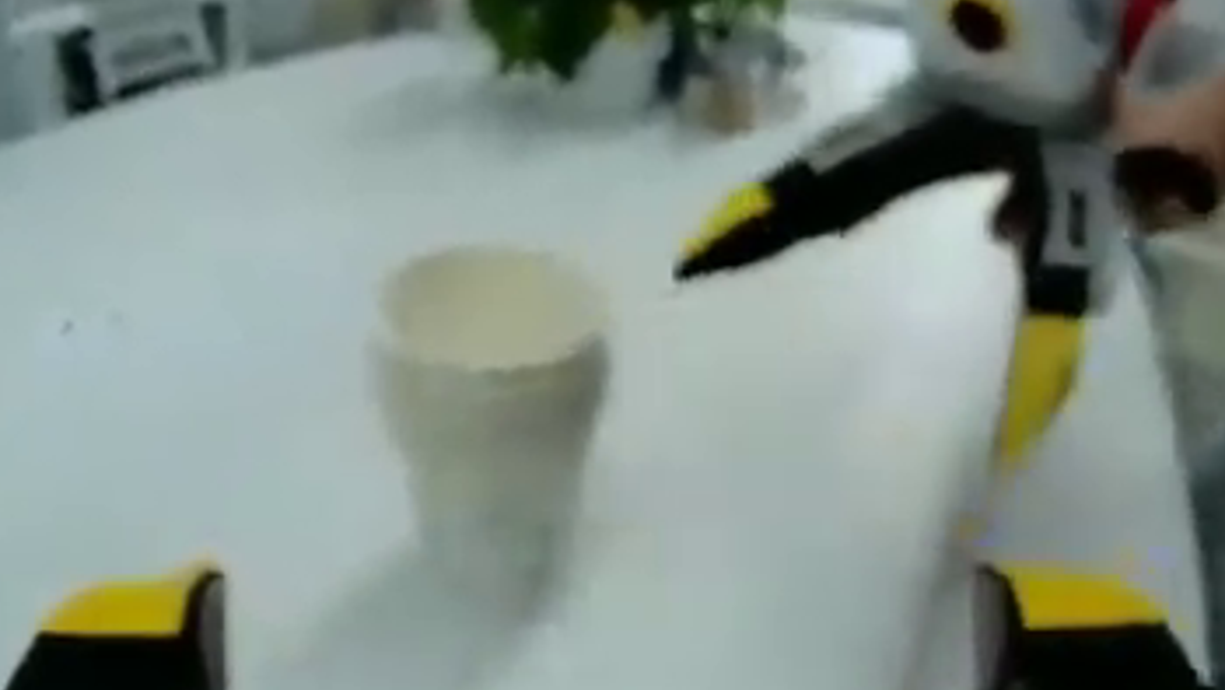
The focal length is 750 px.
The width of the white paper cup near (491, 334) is 2.3 inches.
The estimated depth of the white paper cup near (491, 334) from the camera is 9.4 inches.
